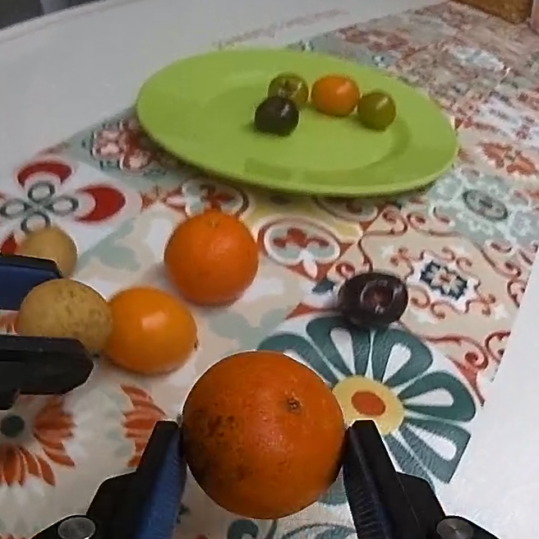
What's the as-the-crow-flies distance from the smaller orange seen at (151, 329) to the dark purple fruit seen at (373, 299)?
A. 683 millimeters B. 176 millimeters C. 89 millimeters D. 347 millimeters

C

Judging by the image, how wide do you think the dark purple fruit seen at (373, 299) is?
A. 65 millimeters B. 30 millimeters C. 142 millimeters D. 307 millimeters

B

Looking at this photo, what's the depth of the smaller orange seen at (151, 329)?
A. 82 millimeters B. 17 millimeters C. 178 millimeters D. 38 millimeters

C

